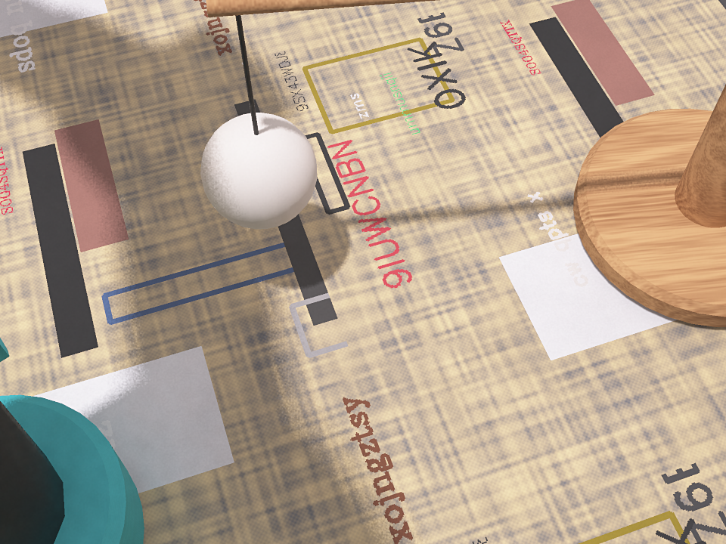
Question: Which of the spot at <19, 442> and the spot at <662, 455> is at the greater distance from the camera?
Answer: Between the spot at <19, 442> and the spot at <662, 455>, the more distant from the lens is the spot at <662, 455>.

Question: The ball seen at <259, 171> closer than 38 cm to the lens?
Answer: yes

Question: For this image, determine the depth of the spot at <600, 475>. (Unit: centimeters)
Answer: The estimated depth of the spot at <600, 475> from the camera is 32 cm.

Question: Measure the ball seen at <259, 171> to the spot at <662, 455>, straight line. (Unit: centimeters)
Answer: Measured point to point, the ball seen at <259, 171> and the spot at <662, 455> are 17 cm apart.

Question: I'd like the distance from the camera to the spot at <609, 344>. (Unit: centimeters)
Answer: The depth of the spot at <609, 344> is 34 cm.

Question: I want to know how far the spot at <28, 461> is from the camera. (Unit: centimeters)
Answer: In this image, the depth of the spot at <28, 461> is roughly 25 cm.

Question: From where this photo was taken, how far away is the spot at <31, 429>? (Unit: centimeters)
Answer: The camera depth at the spot at <31, 429> is 29 cm.

